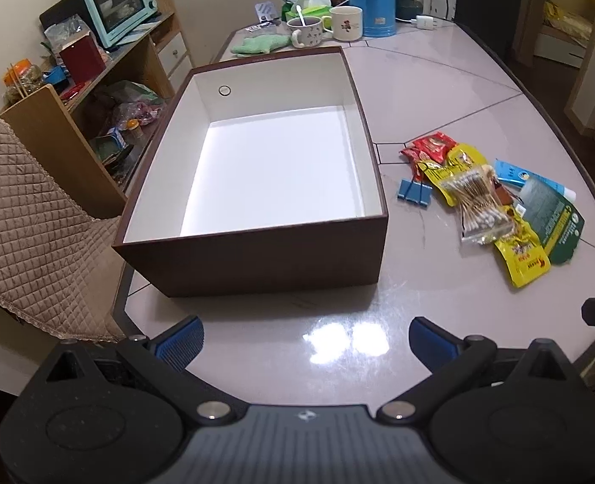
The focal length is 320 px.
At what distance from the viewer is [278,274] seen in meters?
0.298

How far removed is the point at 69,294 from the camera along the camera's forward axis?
0.763 meters

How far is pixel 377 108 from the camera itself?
0.502 meters

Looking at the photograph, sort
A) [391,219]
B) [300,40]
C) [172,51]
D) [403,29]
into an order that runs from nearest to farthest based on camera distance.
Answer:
[391,219] → [300,40] → [403,29] → [172,51]

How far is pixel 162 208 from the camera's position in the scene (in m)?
0.352

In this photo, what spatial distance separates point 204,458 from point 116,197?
1068 millimetres

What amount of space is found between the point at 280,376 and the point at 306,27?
0.715 meters

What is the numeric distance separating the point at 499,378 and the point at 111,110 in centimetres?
144.3

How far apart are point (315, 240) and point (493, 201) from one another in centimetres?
23.8

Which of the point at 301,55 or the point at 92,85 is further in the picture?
the point at 92,85

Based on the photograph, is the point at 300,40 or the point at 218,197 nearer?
the point at 218,197

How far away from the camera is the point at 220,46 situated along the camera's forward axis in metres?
1.315

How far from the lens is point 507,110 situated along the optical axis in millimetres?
478

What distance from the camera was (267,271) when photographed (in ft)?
0.962

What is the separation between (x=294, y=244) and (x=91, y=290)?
790 mm

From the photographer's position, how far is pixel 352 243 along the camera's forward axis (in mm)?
257

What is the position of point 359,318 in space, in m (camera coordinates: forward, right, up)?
(0.313, 0.064, -0.079)

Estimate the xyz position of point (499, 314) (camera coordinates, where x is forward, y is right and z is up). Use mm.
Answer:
(289, 222, -80)

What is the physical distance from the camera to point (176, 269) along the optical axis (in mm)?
288

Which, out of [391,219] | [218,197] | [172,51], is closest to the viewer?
[391,219]

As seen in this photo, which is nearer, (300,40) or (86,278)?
(300,40)

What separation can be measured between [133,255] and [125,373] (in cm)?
21.2

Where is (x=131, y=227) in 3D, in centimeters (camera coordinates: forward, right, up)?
(28.5, -16.5, 1.4)
